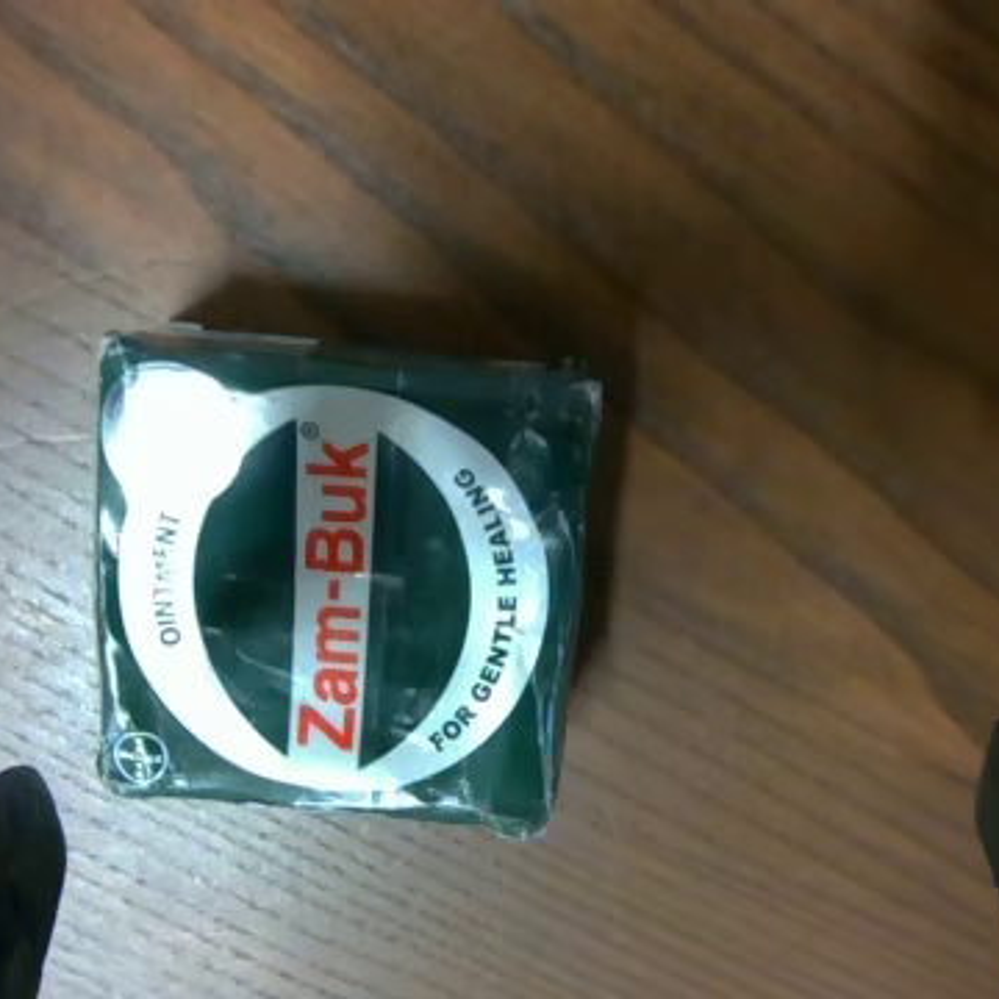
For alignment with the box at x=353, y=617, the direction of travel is left.
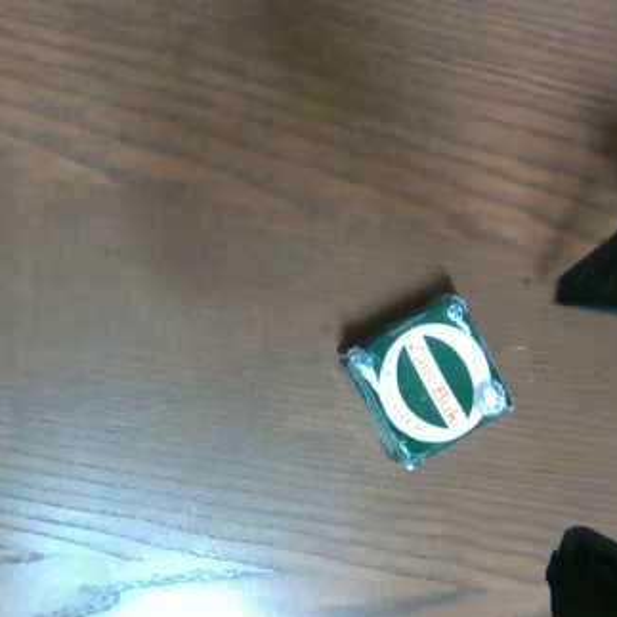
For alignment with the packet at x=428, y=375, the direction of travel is right.
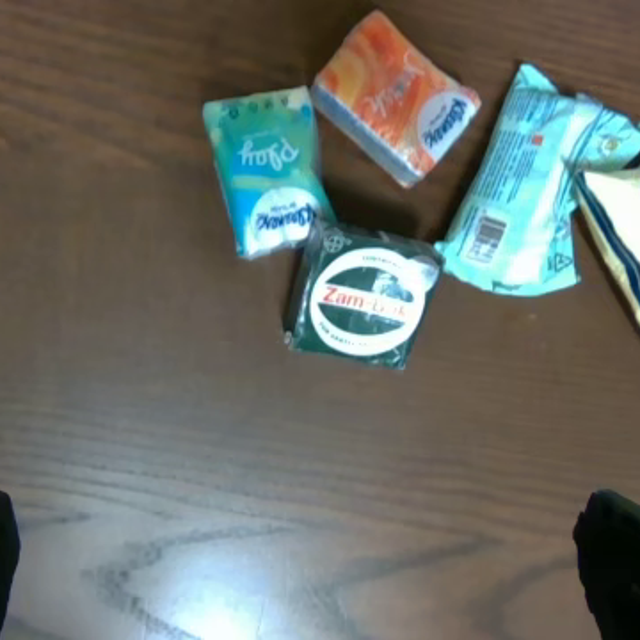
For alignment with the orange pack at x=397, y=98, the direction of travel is right.
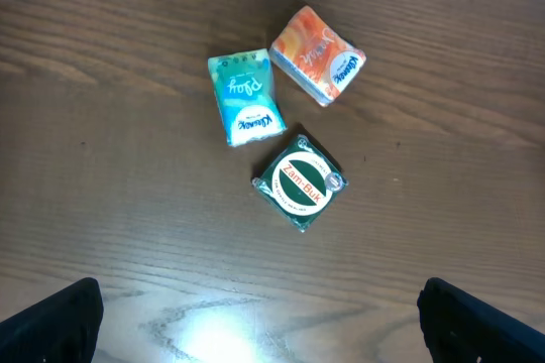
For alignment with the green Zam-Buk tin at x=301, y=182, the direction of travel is right.
